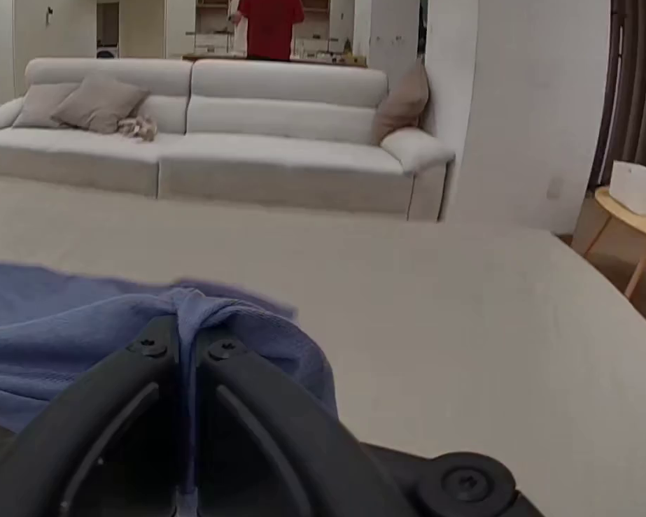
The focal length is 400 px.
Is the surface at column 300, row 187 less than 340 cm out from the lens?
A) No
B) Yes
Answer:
B)
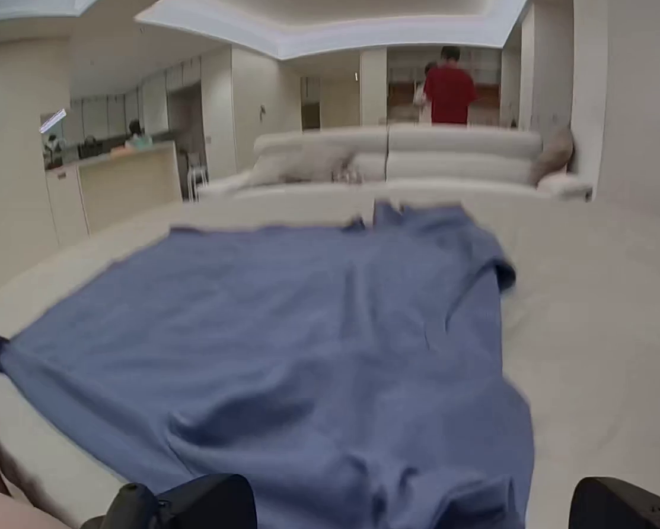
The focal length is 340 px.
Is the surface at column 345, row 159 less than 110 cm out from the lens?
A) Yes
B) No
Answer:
B)
